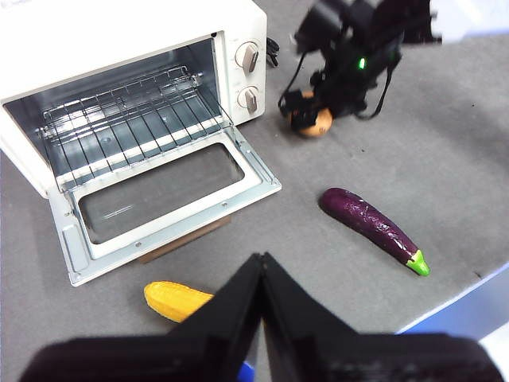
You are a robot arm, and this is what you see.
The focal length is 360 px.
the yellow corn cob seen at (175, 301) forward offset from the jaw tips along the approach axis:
24.7cm
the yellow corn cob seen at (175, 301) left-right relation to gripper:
left
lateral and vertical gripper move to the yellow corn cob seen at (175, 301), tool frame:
left 10.1cm, then down 19.8cm
